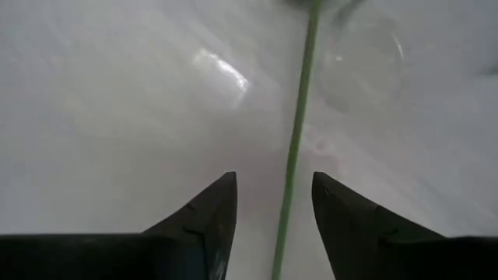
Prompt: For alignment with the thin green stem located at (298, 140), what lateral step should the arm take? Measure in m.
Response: 0.012 meters right

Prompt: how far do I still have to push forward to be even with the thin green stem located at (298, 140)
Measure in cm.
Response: Around 1.7 centimeters

